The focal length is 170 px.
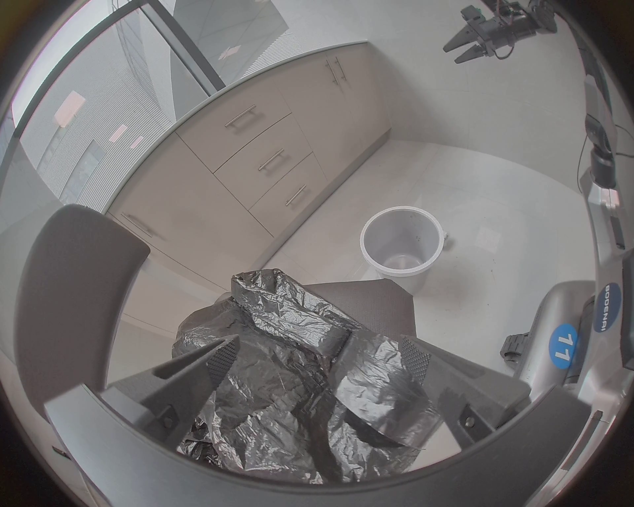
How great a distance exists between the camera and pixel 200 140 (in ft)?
1.57

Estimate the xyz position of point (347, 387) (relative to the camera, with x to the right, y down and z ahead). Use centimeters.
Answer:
(2.3, 9.9, 10.7)

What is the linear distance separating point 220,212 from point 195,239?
0.15 m

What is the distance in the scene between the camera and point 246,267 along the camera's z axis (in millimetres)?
855

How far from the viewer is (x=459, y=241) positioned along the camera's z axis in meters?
0.57

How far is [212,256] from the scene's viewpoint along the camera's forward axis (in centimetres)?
70.8

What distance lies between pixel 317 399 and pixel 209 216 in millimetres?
732

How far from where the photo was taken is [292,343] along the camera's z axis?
17.3 cm

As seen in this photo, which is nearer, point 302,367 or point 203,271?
point 302,367

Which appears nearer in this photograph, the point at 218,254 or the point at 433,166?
the point at 218,254

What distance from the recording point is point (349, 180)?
1100 millimetres

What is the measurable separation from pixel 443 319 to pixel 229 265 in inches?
36.32

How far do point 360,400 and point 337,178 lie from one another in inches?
44.33

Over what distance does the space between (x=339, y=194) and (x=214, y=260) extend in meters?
0.81

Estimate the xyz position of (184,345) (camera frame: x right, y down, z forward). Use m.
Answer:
(-0.147, 0.101, 0.146)

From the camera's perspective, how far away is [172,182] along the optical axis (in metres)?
0.48

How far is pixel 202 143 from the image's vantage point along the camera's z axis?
49.1 cm

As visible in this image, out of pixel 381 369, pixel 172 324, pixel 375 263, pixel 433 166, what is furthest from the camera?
pixel 433 166

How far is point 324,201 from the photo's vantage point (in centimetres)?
108.2

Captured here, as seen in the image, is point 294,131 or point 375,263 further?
point 294,131

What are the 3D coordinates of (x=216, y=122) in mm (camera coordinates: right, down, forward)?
(-372, -492, 483)

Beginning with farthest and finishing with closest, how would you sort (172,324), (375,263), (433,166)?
(433,166) → (172,324) → (375,263)

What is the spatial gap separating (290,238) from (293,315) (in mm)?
860
